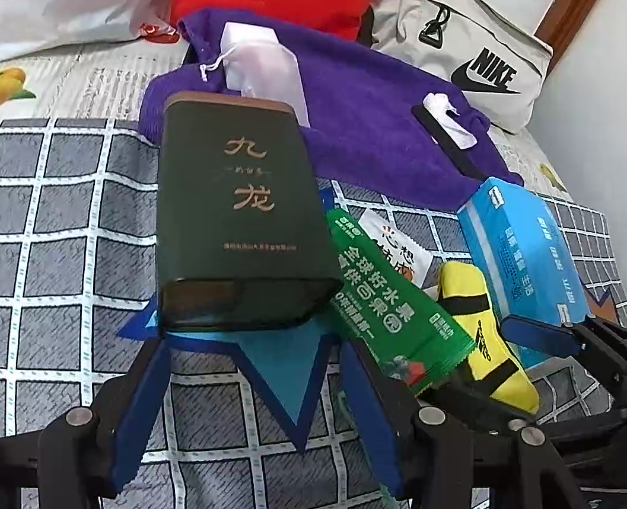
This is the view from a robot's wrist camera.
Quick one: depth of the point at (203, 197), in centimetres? roughly 14.9 cm
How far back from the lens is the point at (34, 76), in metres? roughly 0.226 m
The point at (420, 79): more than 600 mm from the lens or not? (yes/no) no
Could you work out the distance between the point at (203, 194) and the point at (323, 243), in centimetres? roughly 5.7 cm
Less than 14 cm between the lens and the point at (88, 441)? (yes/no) yes
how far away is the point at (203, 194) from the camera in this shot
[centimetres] roughly 15.0 cm
